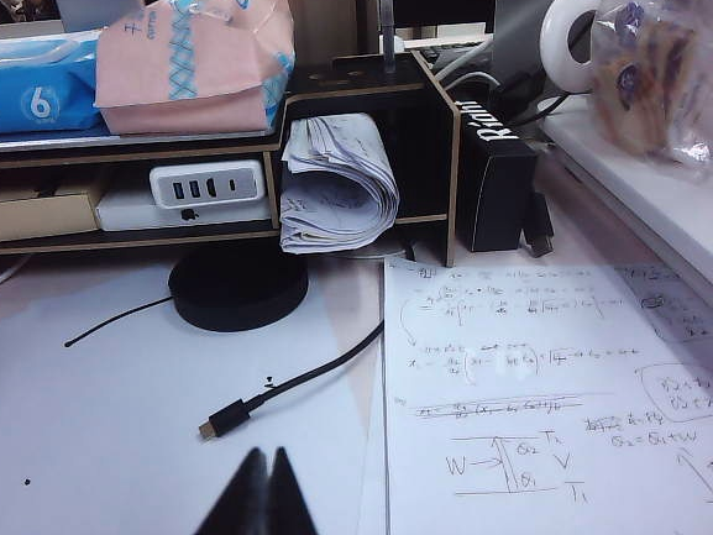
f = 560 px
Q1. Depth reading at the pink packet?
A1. 14.0 inches.

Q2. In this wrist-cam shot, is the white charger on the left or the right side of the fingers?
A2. Left.

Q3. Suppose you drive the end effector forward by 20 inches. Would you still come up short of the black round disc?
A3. Nope.

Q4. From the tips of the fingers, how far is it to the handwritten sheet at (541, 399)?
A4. 9.8 inches.

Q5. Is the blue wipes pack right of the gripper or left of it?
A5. Left.

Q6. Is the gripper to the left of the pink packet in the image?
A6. Nope.

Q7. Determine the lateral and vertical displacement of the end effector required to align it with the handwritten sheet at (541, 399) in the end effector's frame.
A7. 4.8 inches right; 6.0 inches down.

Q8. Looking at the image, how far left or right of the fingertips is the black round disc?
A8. 2.2 inches left.

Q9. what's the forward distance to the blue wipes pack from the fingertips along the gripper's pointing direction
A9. 11.7 inches.

